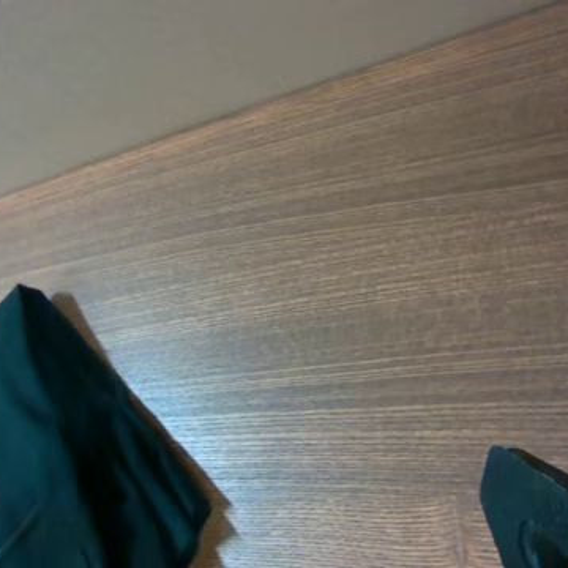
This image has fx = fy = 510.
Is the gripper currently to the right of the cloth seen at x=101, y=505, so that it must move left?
Yes.
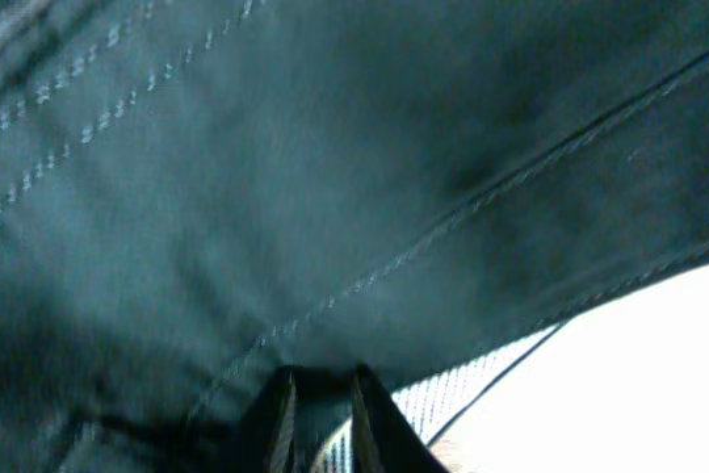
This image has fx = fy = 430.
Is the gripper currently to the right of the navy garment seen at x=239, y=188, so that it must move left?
Yes.
